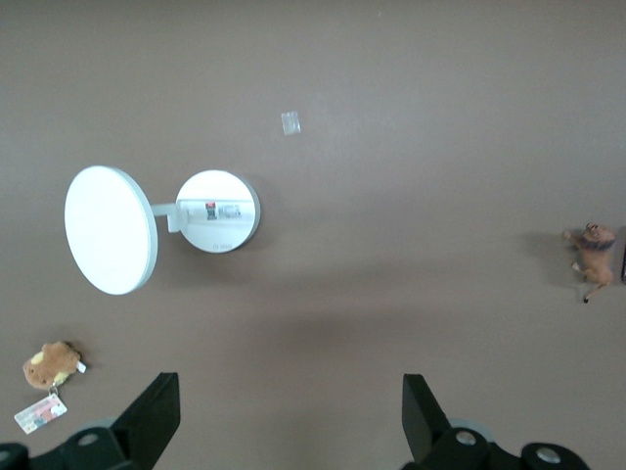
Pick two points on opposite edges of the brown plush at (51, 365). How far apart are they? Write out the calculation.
Physical size ≈ 6.0 cm
Edges: (39, 352), (65, 380)
Apparent size = √((65 - 39)² + (380 - 352)²) = 38 px
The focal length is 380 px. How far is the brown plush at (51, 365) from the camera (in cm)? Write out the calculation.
Depth = focal length · physical size / apparent size = 380 · 6.0 / 38 = 60.0 cm
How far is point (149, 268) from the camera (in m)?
0.33
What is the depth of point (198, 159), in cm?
56.5
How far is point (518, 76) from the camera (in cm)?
52.2
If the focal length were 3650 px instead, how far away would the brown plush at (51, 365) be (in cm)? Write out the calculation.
Depth = focal length · physical size / apparent size = 3650 · 6.0 / 38 = 576.3 cm
